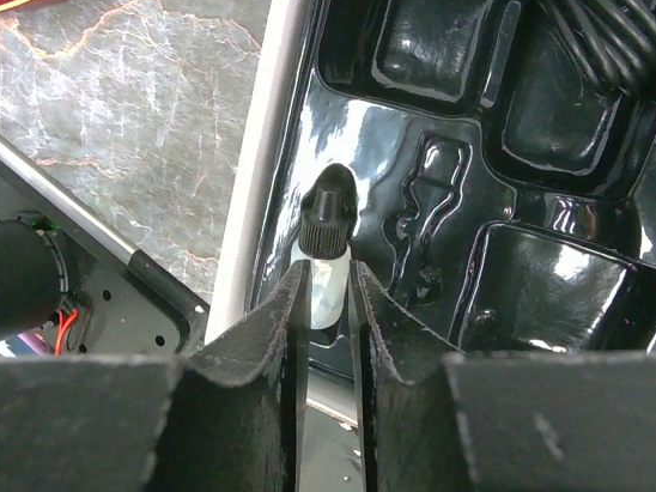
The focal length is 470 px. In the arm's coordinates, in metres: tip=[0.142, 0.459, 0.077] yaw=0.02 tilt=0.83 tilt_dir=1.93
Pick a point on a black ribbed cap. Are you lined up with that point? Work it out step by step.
Black ribbed cap: pixel (328, 234)
Spot straight below the gripper: (337, 267)
Gap right in the picture ~ -0.003 m
Gap up in the picture ~ 0.012 m
Picture right, in the arm's axes = (cos(yaw), sin(yaw)) = (cos(0.02), sin(0.02)) = (1.000, 0.020)
Picture up, in the arm's axes = (-sin(yaw), cos(yaw)) = (-0.020, 1.000)
Move = gap right * picture right + gap up * picture up = -0.003 * (1.000, 0.020) + 0.012 * (-0.020, 1.000) = (-0.003, 0.012) m
New position = tip + move = (0.142, 0.459) + (-0.003, 0.012) = (0.139, 0.471) m
Length of the move = sqrt((-0.003)**2 + 0.012**2) = 0.012 m
Lined up (within 0.02 m)? 0.012 < 0.02, so yes
